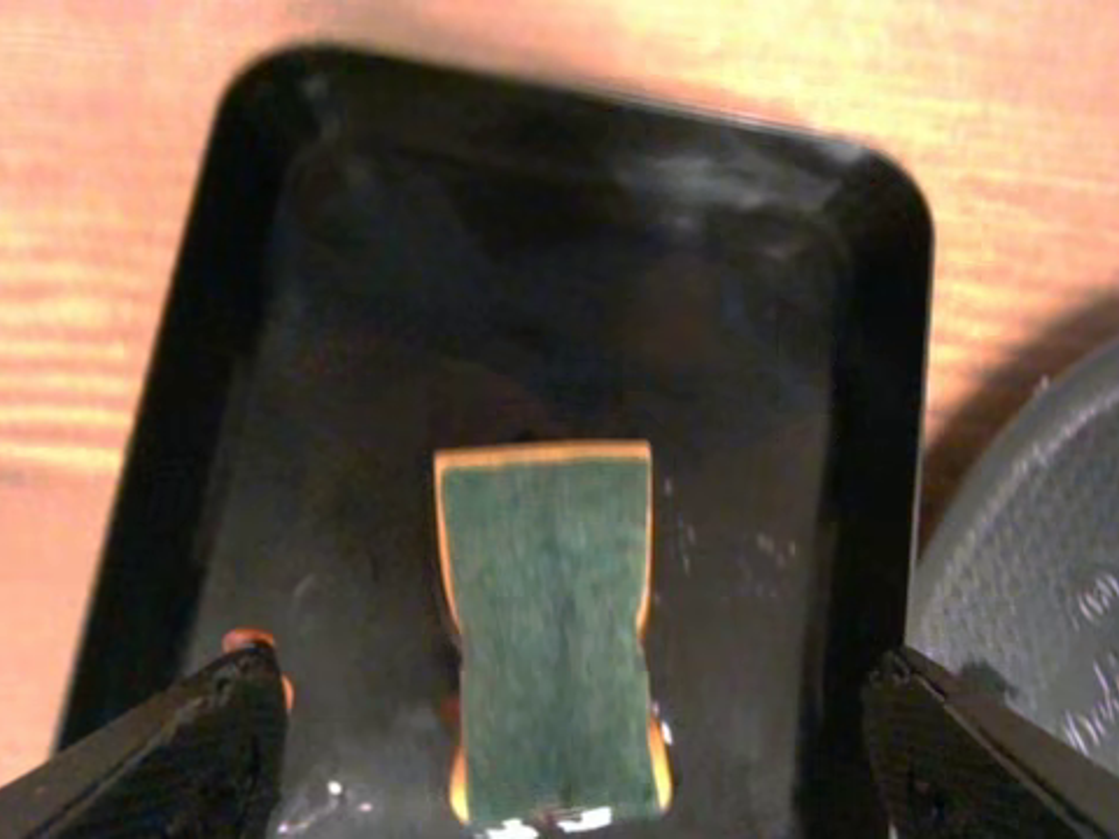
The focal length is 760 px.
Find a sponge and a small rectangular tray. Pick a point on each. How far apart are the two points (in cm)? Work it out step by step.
Sponge: at (551, 616), depth ≈ 18.5 cm
Small rectangular tray: at (294, 350), depth ≈ 22.0 cm
Offset across the image ≈ 10.2 cm
Depth offset = 22.0 - 18.5 = 3.5 cm
Distance = sqrt(offset across the image^2 + depth offset^2) = sqrt(10.2^2 + 3.5^2) = 10.8 cm
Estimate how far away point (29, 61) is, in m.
0.232
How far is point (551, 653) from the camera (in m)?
0.184
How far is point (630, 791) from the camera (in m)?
0.182
